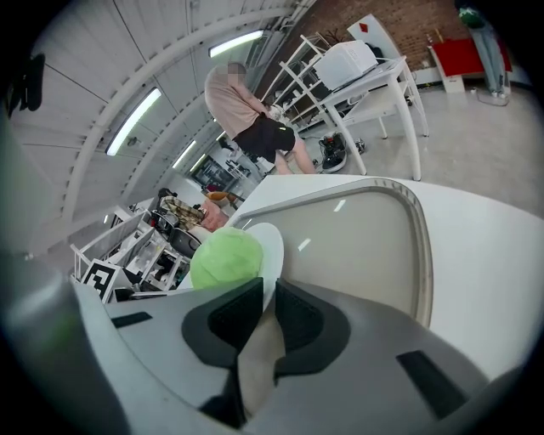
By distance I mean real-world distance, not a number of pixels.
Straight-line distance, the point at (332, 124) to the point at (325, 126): 0.40m.
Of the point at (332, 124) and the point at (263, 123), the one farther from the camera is the point at (332, 124).
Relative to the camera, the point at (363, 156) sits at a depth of 1.27m.
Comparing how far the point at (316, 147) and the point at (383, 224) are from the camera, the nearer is the point at (383, 224).
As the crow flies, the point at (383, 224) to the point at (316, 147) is 2.76m.
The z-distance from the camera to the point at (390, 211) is 0.09m.
